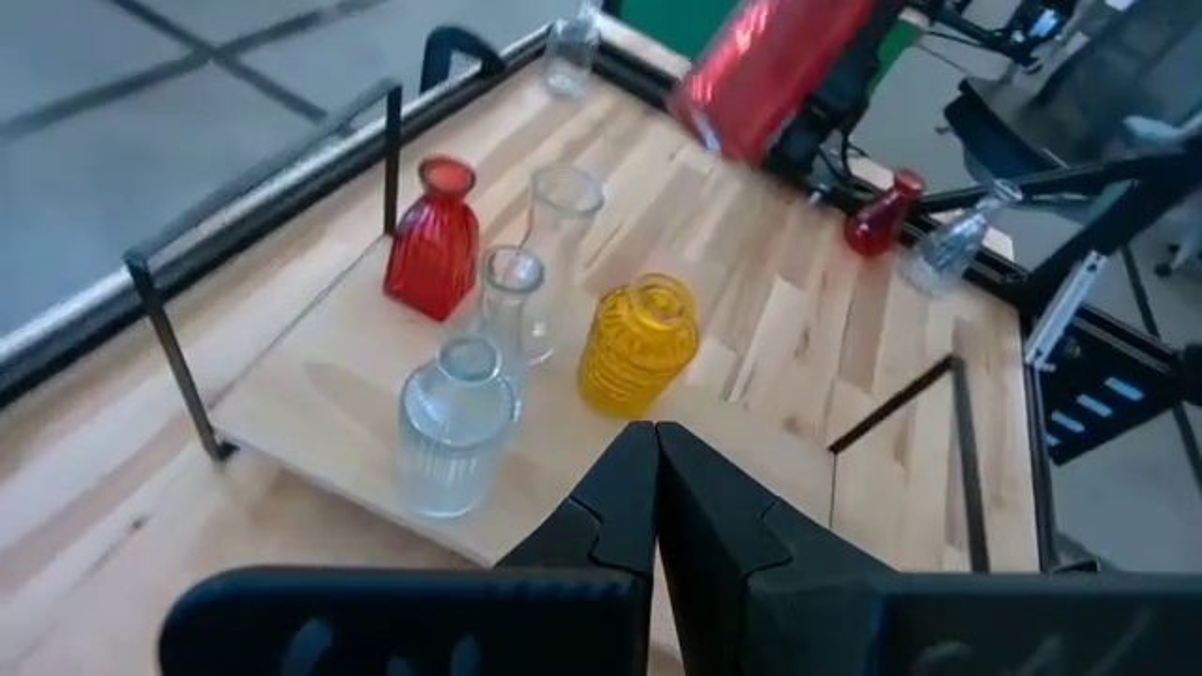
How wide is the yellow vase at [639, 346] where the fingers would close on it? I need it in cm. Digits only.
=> 6.8
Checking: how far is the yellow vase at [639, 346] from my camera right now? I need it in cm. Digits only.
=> 38.9
